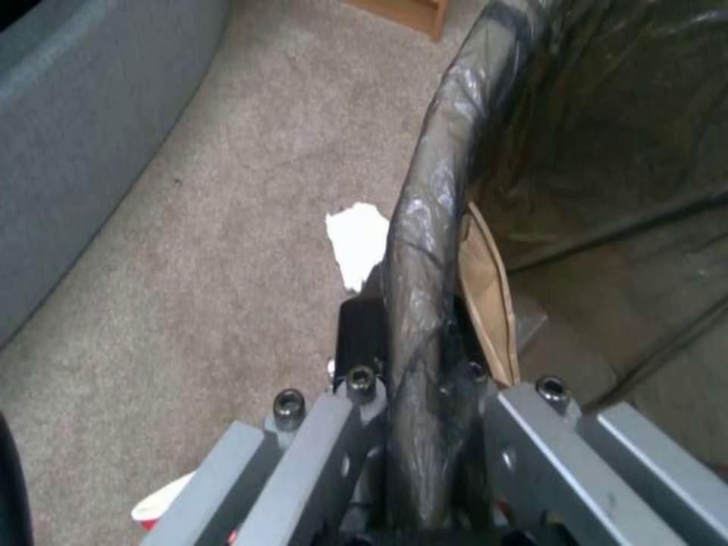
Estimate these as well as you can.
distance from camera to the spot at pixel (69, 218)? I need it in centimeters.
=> Approximately 44.3 centimeters.
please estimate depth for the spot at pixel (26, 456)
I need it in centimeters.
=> Depth: 38.3 centimeters.
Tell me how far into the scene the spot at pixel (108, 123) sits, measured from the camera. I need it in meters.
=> About 0.457 meters from the camera.
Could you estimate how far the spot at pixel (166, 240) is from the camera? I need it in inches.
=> That's 20.2 inches.
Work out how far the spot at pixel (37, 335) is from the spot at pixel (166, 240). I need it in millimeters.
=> About 163 millimeters.
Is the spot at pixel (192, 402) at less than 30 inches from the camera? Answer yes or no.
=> Yes.
